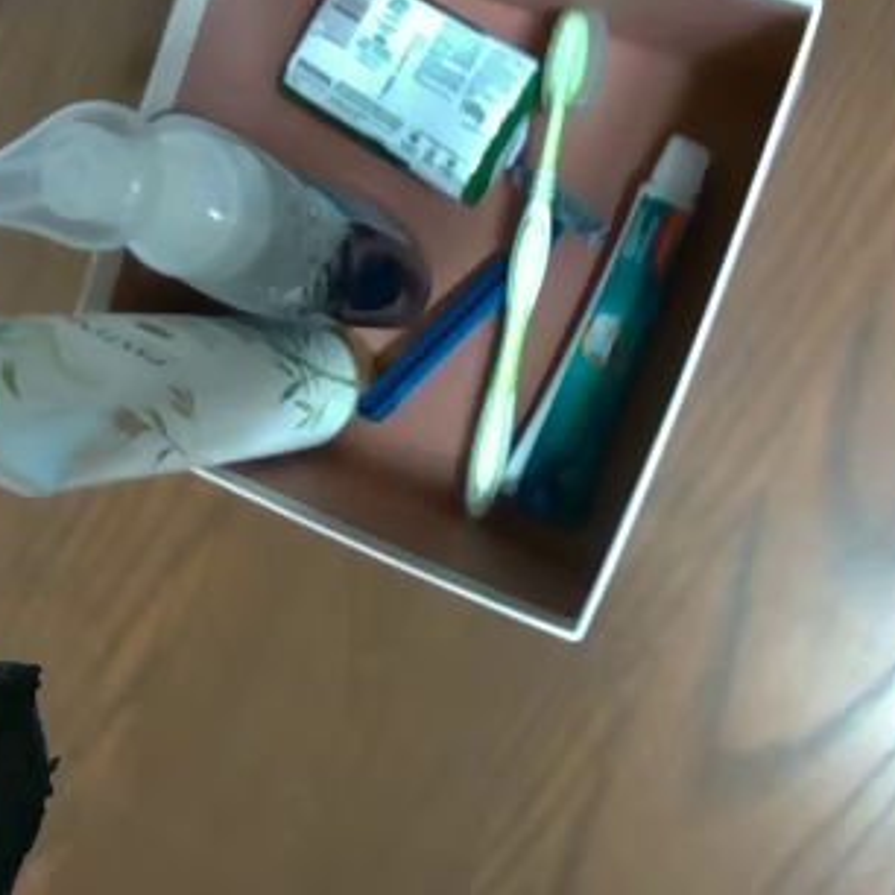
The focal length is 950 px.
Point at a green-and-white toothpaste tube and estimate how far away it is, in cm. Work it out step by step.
Pixel: (565, 446)
Edge pixels: (538, 516), (670, 138)
Size in pixels = √((670 - 538)² + (516 - 138)²) = 400 px
True size ≈ 14.4 cm
Depth = focal length · true size / size in pixels = 950 · 14.4 / 400 = 34.2 cm
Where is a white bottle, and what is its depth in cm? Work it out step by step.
Pixel: (162, 188)
Edge pixels: (172, 277), (218, 126)
Size in pixels = √((218 - 172)² + (277 - 126)²) = 158 px
True size ≈ 4.4 cm
Depth = focal length · true size / size in pixels = 950 · 4.4 / 158 = 26.5 cm
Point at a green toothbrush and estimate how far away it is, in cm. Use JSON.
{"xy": [577, 42], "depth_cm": 33.5}
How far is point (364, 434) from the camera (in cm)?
38.1
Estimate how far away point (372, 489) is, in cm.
35.0
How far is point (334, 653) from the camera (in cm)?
38.8
